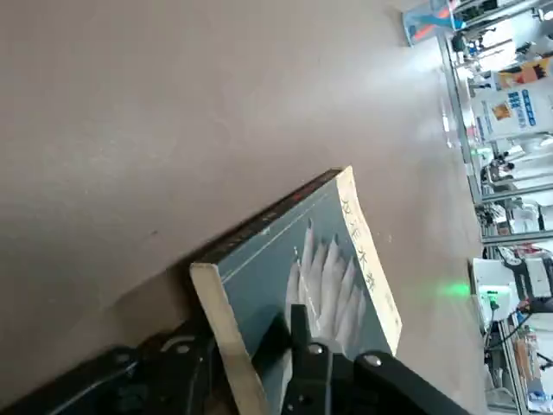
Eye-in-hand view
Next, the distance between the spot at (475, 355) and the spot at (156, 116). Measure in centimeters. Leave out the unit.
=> 98.7
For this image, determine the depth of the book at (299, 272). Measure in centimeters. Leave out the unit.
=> 17.4
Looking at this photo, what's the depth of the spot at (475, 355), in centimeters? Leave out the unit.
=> 85.1
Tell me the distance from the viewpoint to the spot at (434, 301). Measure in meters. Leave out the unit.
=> 0.554
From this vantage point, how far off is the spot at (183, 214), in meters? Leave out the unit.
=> 0.154
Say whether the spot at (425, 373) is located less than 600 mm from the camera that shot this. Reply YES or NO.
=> YES
